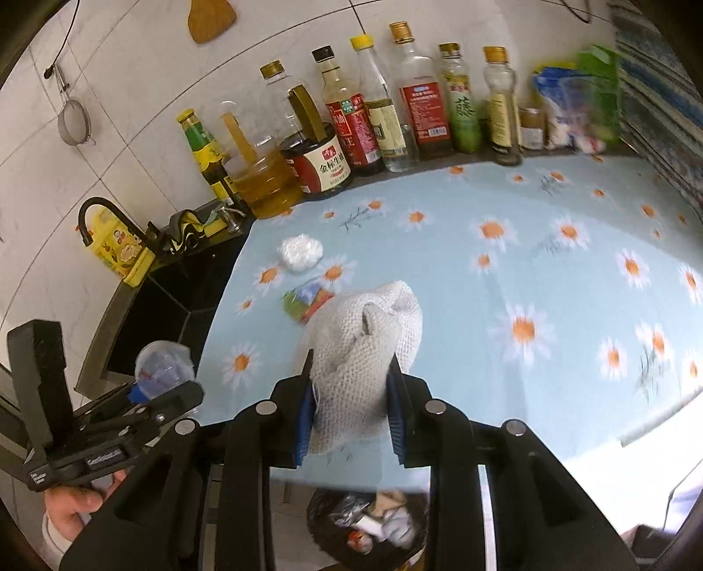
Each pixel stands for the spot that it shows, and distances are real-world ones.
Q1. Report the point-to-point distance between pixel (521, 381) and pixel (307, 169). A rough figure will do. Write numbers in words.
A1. Forty-one centimetres

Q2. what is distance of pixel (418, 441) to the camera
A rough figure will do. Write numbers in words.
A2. Seven centimetres

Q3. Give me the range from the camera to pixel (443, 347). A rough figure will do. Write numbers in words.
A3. Twenty-three centimetres

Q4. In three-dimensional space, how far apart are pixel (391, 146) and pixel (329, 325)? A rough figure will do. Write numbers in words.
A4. Thirty-eight centimetres

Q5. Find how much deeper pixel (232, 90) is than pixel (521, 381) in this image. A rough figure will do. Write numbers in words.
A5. Nineteen centimetres

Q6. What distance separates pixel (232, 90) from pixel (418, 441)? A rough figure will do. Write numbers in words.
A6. Fifty-seven centimetres

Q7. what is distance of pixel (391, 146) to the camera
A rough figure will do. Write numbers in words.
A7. Thirty-eight centimetres

